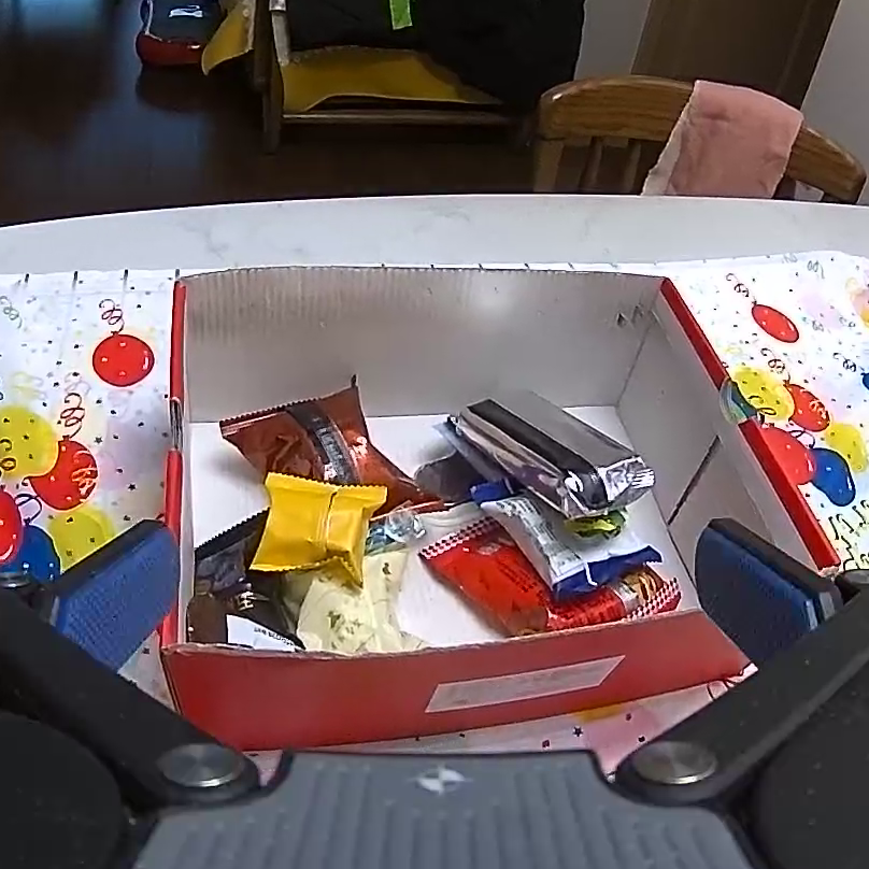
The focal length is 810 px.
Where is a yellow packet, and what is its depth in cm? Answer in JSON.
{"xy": [318, 523], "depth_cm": 35.3}
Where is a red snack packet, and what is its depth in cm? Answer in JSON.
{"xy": [480, 557], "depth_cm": 40.3}
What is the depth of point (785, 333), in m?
0.62
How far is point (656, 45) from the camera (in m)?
2.37
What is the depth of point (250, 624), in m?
0.32
